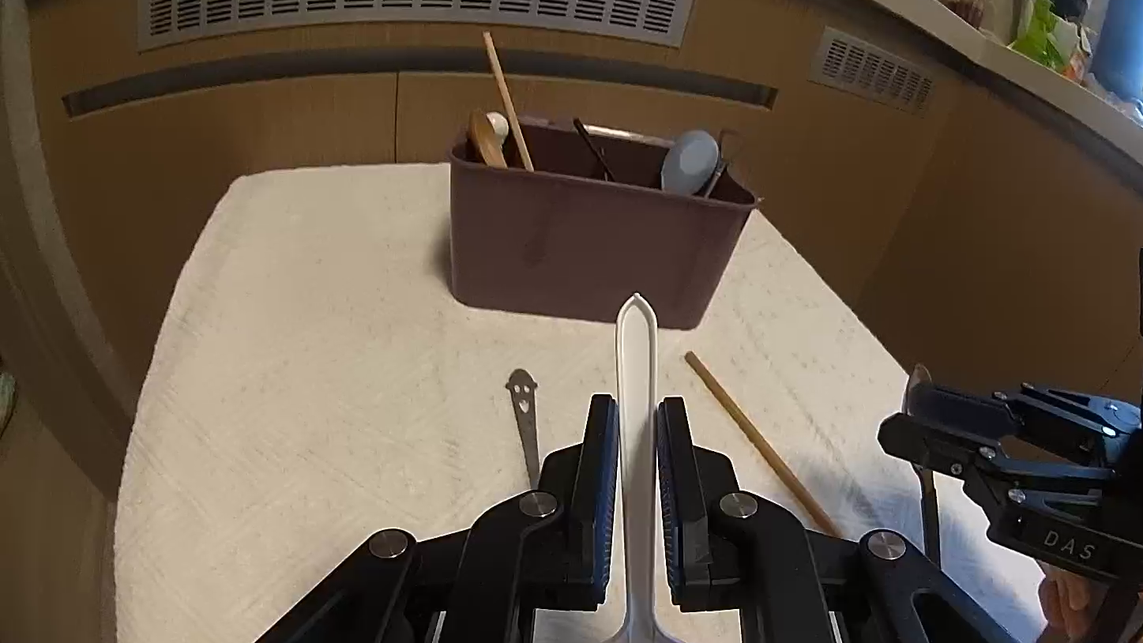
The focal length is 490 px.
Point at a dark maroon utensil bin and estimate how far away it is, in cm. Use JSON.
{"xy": [554, 240], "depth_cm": 28.6}
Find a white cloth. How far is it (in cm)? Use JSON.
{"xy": [322, 396], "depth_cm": 22.4}
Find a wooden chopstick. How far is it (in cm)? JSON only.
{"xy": [783, 471], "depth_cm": 25.9}
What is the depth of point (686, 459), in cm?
9.5
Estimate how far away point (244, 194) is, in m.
0.334
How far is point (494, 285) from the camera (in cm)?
30.0
